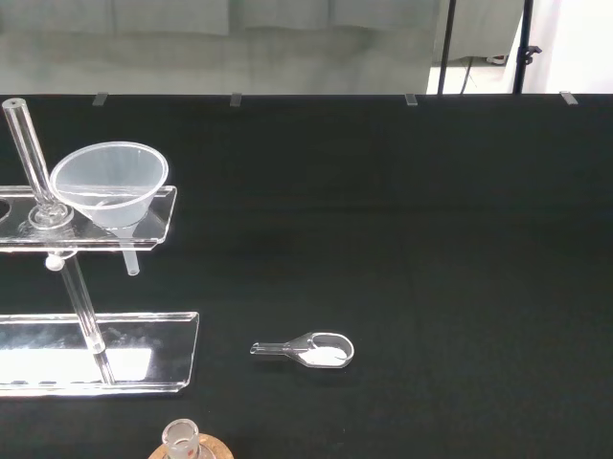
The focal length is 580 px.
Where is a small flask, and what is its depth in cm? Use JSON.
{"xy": [179, 435], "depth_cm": 46.3}
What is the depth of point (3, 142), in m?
0.919
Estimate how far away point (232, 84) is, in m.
1.432
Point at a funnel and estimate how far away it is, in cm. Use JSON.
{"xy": [109, 181], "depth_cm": 51.2}
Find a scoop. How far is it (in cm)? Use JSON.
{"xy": [316, 349], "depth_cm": 60.8}
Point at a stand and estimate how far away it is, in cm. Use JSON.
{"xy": [81, 353], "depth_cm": 60.6}
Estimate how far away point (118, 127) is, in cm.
95.5
